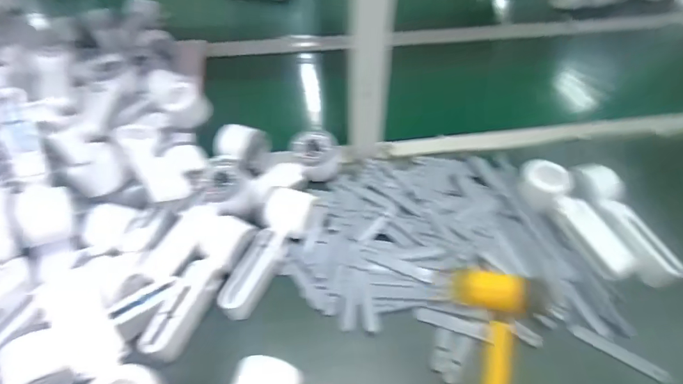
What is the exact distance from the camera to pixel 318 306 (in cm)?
45.2

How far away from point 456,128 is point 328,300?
112.7 centimetres

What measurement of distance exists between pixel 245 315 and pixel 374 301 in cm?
14.4

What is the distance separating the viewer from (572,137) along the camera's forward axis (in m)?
0.63

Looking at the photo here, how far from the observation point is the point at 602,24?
3.487 ft

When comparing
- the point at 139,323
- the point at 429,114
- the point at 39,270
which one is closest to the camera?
the point at 139,323

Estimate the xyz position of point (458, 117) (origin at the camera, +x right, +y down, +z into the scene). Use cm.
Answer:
(41.3, -26.2, 142.3)

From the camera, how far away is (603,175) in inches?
20.66

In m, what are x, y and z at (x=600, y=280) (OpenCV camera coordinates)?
(0.303, 0.103, 0.472)

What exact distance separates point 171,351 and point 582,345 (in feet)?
1.43

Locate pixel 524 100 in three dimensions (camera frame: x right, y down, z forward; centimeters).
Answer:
(57.7, -29.0, 127.8)

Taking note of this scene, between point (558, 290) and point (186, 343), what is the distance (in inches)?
16.53

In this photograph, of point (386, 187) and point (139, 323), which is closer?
point (139, 323)

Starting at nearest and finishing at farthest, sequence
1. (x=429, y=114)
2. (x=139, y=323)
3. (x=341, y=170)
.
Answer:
(x=139, y=323), (x=341, y=170), (x=429, y=114)

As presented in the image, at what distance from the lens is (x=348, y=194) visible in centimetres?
54.2

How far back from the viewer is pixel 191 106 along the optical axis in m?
0.60

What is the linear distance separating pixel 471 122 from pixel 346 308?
3.671 feet

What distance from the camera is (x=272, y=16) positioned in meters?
0.99

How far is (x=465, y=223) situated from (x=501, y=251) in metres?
0.05

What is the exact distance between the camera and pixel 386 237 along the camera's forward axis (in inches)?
19.69

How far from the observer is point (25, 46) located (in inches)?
24.76

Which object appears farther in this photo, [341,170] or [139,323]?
[341,170]

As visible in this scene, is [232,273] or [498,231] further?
[498,231]
